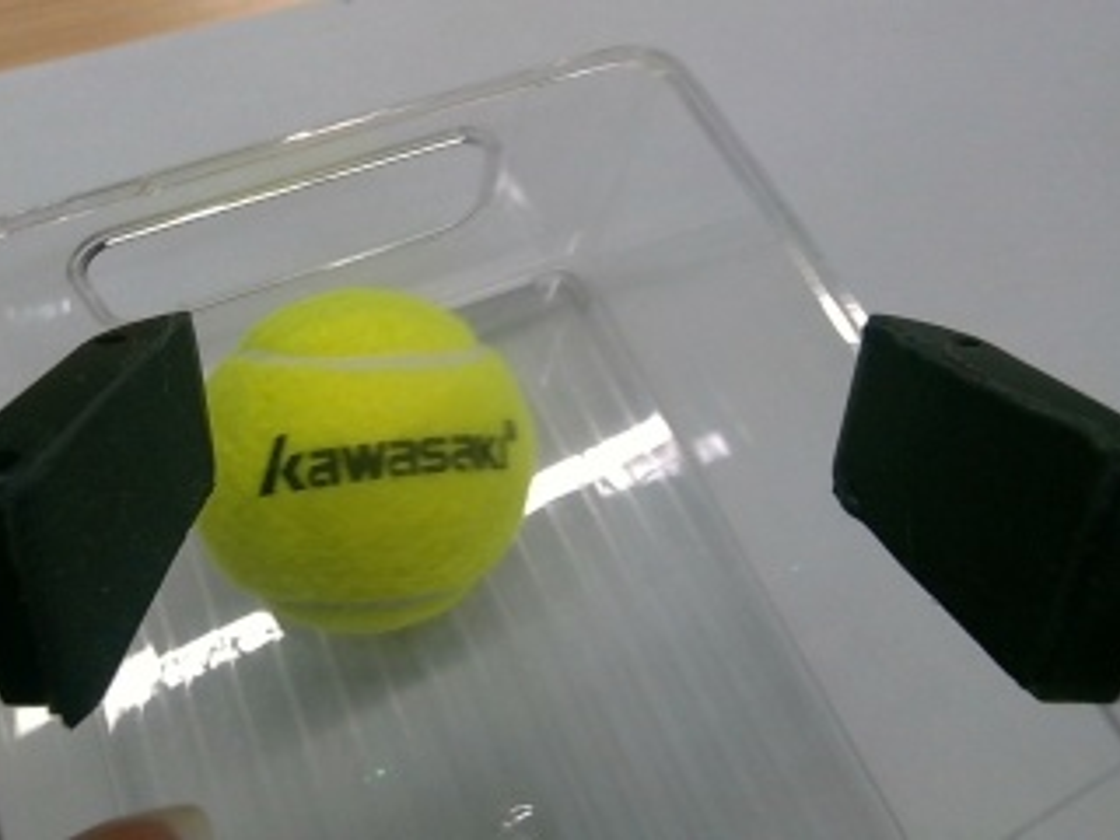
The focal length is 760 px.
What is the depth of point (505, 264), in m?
0.214
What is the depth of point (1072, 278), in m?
0.235
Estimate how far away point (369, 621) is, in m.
0.144
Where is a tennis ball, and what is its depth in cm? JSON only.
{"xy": [358, 519], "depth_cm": 13.2}
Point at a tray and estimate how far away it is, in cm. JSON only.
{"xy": [603, 708], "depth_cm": 16.9}
